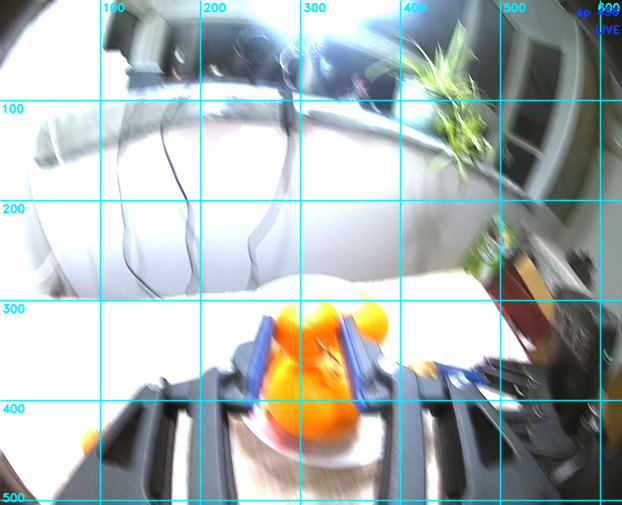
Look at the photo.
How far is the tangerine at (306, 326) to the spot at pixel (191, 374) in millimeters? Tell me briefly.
Approximately 134 millimeters.
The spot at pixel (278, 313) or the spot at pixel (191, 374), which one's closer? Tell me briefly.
Looks like the spot at pixel (278, 313).
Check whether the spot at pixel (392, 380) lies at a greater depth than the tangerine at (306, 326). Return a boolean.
false
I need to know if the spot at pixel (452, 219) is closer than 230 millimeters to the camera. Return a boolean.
false
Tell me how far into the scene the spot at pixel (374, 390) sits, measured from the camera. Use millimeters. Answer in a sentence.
It's 70 millimeters away.
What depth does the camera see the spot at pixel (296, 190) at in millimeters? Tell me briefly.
About 380 millimeters.
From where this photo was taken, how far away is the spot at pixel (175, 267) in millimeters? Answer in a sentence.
It's roughly 402 millimeters from the lens.
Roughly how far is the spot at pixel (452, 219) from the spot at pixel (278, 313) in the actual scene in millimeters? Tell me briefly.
About 619 millimeters, straight-line.
